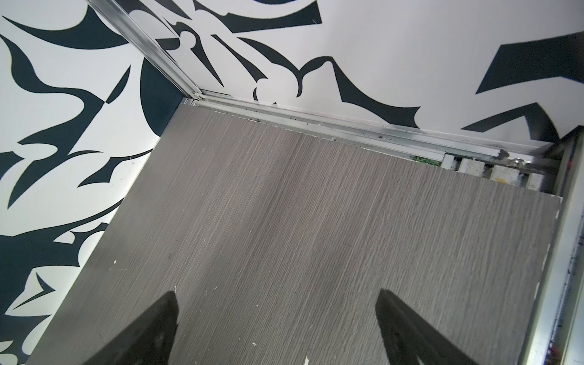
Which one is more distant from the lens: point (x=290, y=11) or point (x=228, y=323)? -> point (x=228, y=323)
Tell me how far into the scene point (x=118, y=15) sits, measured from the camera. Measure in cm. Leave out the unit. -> 43.7
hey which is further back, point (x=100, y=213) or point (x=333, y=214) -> point (x=100, y=213)
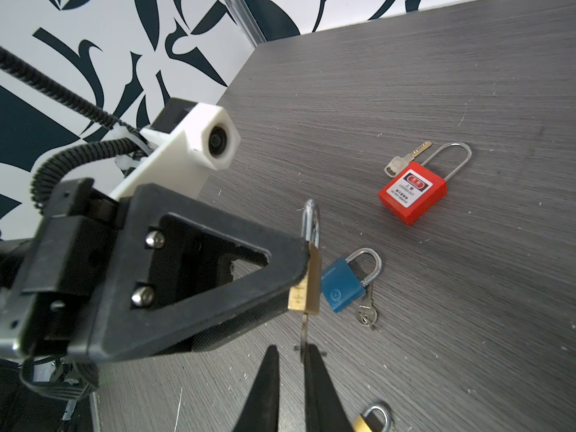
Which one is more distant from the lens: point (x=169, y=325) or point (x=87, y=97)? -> point (x=87, y=97)
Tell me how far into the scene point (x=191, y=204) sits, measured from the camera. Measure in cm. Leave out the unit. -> 10.7
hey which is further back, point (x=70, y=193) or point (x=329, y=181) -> point (x=329, y=181)
